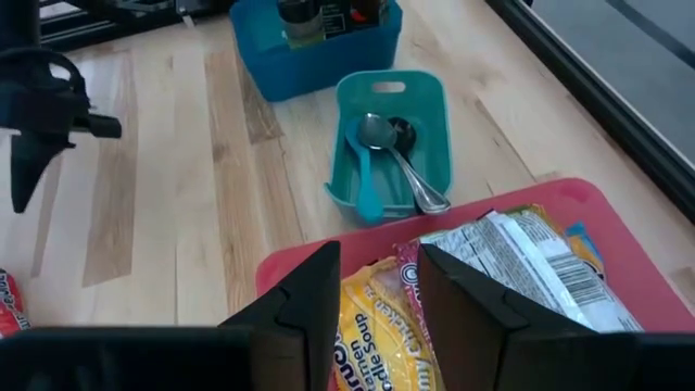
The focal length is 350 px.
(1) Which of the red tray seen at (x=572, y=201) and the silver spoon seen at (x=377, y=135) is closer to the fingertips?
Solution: The red tray.
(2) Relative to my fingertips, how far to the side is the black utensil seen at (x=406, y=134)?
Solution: Right by 2.0in.
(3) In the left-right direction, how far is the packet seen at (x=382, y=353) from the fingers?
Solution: Right by 0.5in.
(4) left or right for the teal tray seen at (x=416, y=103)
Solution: Right.
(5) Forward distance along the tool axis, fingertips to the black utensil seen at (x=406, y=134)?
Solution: 10.8in.
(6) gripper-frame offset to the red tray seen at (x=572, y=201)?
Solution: Right by 6.2in, down by 1.5in, forward by 5.8in.
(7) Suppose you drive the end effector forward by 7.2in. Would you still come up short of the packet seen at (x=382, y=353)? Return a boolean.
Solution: False
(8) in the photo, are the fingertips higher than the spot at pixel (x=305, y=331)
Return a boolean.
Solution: True.
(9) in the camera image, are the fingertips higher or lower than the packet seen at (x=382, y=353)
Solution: Higher.
